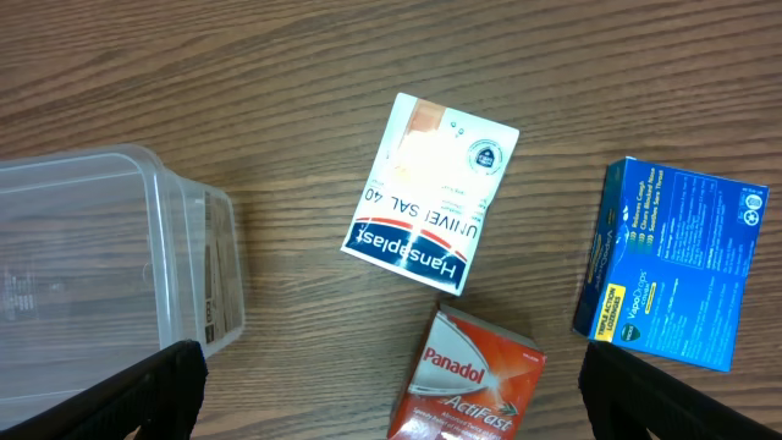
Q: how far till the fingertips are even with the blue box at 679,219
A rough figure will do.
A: 14 centimeters
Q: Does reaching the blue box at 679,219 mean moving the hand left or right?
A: right
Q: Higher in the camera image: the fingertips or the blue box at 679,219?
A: the blue box at 679,219
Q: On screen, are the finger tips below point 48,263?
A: yes
